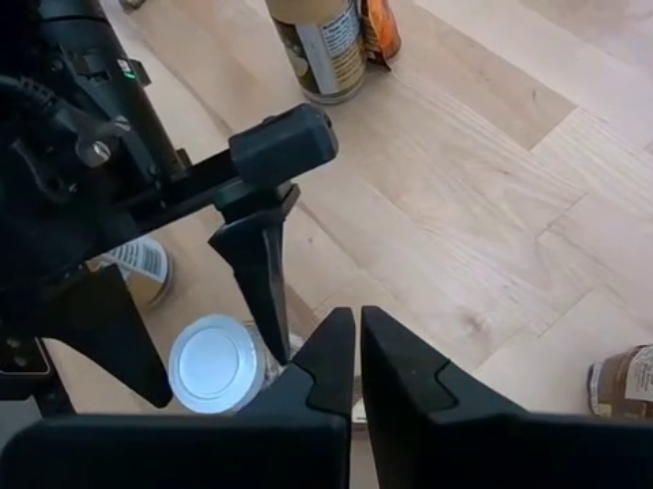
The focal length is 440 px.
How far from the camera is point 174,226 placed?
35.5 centimetres

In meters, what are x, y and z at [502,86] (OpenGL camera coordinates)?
(0.131, 0.118, -0.332)

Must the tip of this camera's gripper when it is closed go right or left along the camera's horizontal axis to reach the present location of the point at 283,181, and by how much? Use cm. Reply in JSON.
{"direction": "left", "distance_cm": 2.2}

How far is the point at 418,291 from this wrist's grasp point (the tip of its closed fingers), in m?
0.19

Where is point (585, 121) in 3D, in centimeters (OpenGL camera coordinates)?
(17.9, 8.5, -30.9)

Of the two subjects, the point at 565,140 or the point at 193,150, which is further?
the point at 193,150

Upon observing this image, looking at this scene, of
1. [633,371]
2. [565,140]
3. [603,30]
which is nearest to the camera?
[633,371]

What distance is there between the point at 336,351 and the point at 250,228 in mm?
94

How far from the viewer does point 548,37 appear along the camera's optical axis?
1.105ft

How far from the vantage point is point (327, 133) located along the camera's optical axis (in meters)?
0.14

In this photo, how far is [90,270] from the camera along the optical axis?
0.20 meters

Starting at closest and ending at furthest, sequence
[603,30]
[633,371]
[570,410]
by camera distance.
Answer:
1. [633,371]
2. [570,410]
3. [603,30]

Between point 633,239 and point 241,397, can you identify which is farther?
point 633,239

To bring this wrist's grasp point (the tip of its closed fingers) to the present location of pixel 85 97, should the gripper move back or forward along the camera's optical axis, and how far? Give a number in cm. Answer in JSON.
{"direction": "forward", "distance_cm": 4.0}

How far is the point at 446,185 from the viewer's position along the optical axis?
0.32 m

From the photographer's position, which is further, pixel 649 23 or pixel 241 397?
pixel 649 23

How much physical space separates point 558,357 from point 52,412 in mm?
355

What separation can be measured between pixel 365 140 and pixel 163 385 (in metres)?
0.23

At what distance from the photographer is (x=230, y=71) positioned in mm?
397

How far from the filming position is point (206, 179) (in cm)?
17.1

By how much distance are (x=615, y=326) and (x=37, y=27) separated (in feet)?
1.04

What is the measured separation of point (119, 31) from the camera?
17.75 inches

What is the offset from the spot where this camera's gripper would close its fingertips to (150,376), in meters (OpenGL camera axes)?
(-0.091, -0.044, -0.096)

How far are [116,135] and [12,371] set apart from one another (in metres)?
0.25

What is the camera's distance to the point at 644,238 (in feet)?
0.90

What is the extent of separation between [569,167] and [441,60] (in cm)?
12.9

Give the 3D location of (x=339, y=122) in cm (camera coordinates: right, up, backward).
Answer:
(1.0, 9.7, -35.3)
